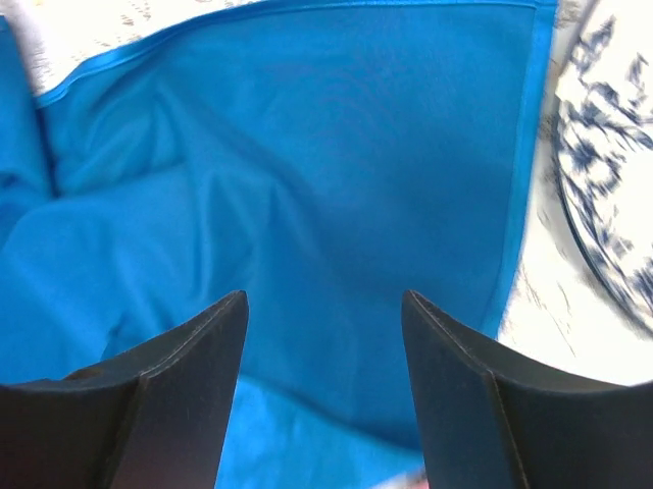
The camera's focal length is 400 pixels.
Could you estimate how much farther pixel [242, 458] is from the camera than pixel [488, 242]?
0.063 metres.

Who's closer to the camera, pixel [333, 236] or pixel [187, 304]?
Pixel [333, 236].

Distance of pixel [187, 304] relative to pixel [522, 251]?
0.202 metres.

